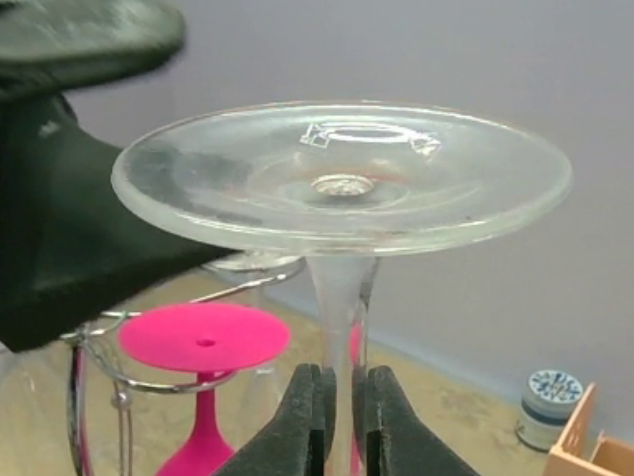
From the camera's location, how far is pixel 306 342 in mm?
878

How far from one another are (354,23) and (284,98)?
14.3 centimetres

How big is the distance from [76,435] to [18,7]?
270 mm

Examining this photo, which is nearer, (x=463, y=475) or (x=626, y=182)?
(x=463, y=475)

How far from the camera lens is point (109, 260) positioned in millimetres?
165

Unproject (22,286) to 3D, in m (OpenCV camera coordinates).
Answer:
(-0.074, 0.012, 0.166)

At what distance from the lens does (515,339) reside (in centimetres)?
76.9

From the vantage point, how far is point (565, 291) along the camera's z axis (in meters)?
0.709

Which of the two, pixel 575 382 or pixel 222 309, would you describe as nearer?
pixel 222 309

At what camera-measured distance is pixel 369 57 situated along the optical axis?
0.769 meters

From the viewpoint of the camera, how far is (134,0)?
130 mm

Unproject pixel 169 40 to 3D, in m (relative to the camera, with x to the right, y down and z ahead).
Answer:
(-0.026, -0.035, 0.122)

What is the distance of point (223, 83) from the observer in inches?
36.85

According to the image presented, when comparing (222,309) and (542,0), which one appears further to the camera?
(542,0)

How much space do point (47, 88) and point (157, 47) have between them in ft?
0.071

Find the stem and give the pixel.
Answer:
(345, 318)

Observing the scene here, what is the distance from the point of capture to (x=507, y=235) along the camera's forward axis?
2.404ft

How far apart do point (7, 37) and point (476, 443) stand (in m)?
0.674
